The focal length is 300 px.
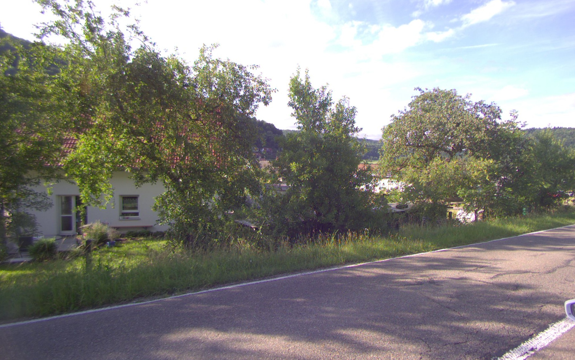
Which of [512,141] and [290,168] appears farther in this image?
[512,141]

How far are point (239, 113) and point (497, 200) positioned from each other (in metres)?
12.6

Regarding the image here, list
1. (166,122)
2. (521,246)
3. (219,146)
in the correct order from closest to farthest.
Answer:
(521,246) < (166,122) < (219,146)

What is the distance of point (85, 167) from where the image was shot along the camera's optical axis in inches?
366

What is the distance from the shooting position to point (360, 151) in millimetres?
8297

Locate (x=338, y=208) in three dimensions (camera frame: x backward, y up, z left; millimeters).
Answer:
(-8401, -763, -1449)

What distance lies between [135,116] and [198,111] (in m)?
2.29

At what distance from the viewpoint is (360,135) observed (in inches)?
321

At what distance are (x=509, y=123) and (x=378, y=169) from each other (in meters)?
7.33

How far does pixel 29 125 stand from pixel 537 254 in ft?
38.7

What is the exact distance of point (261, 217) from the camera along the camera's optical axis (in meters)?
8.66

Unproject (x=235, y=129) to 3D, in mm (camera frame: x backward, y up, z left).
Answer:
(-12343, 1977, 2132)

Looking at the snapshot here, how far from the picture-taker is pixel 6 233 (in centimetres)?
604

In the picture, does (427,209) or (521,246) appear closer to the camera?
(521,246)

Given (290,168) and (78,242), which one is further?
(78,242)

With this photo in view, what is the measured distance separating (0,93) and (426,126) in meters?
15.8

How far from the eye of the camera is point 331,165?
10288 millimetres

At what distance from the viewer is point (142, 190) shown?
1703 cm

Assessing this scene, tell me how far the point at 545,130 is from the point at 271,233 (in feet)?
68.4

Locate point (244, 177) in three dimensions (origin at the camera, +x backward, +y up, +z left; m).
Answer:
(-10.43, 0.07, 1.48)

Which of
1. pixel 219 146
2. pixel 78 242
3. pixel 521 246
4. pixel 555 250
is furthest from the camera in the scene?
pixel 78 242

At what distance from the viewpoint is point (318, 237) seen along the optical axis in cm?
908

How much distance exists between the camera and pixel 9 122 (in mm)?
6602
